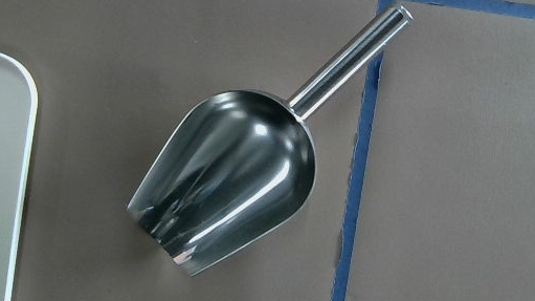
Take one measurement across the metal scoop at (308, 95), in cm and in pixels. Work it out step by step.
Actual size ≈ 23.5 cm
Edge pixels: (160, 244), (399, 5)
Size in the image = √((399 - 160)² + (244 - 5)²) = 338 px
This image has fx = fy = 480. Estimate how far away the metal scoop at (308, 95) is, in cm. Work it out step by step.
Distance = focal length · actual size / size in the image = 480 · 23.5 / 338 = 33.4 cm
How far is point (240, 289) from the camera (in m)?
0.37
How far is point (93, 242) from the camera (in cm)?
37.0
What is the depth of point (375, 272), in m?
0.36
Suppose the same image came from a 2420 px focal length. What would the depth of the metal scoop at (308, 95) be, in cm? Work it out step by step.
Distance = focal length · actual size / size in the image = 2420 · 23.5 / 338 = 168.3 cm
